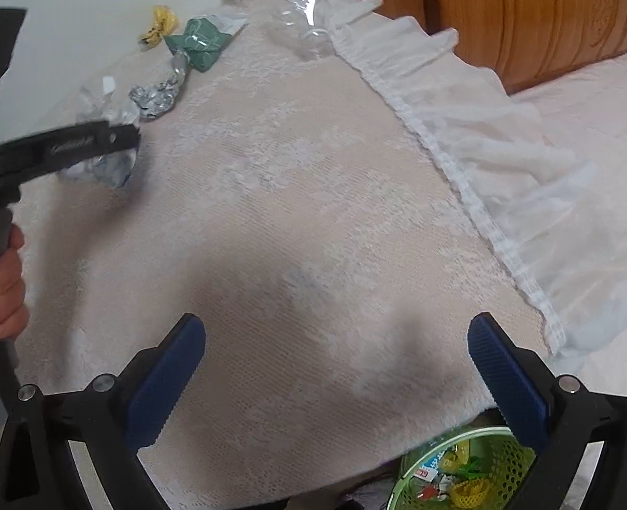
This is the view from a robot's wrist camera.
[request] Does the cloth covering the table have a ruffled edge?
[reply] Yes, it does.
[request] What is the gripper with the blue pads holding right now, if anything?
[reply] Nothing.
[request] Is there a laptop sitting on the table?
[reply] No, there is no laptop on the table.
[request] Say which is more distant from the camera: the bag at pixel <103, 168> or the surface at <275, 467>.
[reply] the bag at pixel <103, 168>
[request] Which would the camera see as farther away: the surface at <530, 225> or the surface at <308, 102>?
[reply] the surface at <308, 102>
[request] Tell me the distance between the camera and the surface at <244, 104>. Use m.
[reply] 0.256 meters
